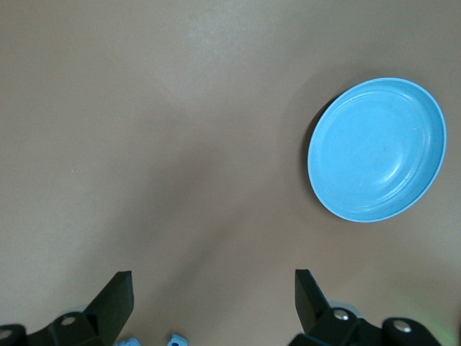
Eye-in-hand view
| the blue plate near (377,148) est. width | 195 millimetres |
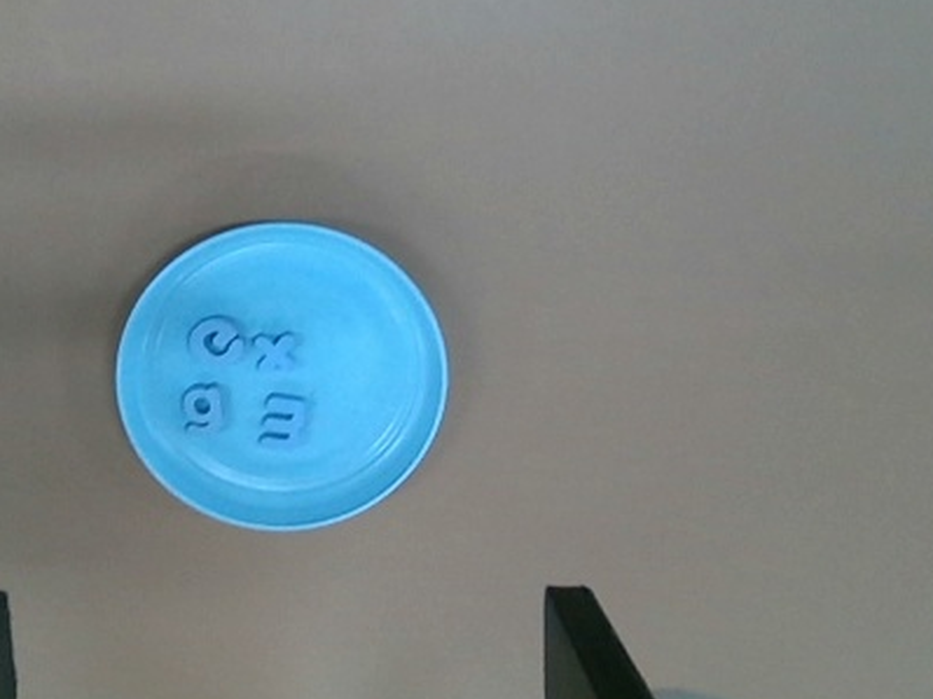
| the light blue plate near (281,354) est. width | 197 millimetres |
